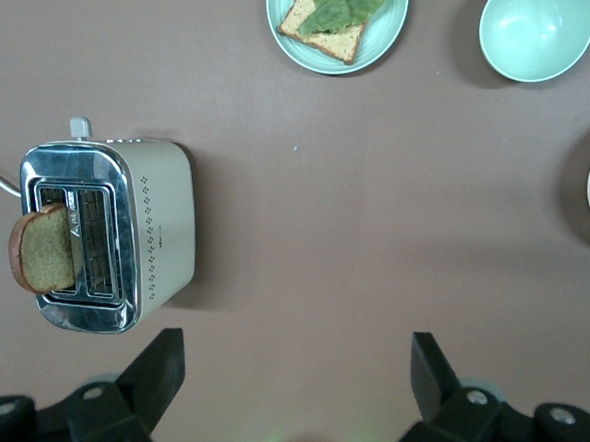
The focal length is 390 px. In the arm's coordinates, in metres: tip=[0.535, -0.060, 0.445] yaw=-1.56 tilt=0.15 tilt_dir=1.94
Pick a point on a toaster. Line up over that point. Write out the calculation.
Toaster: pixel (125, 190)
Going straight down, the gripper lands at: (357, 206)
Error right in the picture: about -0.265 m
Error up in the picture: about 0.045 m
Picture right, in the arm's axes = (cos(yaw), sin(yaw)) = (cos(-1.56), sin(-1.56)) = (0.011, -1.000)
Picture up, in the arm's axes = (-sin(yaw), cos(yaw)) = (1.000, 0.011)
Move = error right * picture right + error up * picture up = -0.265 * (0.011, -1.000) + 0.045 * (1.000, 0.011) = (0.042, 0.265) m
Target = tip + move = (0.535, -0.060) + (0.042, 0.265) = (0.577, 0.205) m
Length of the move = sqrt(0.042^2 + 0.265^2) = 0.268 m
Already lined up (within 0.02 m)? 0.268 >= 0.02, so no
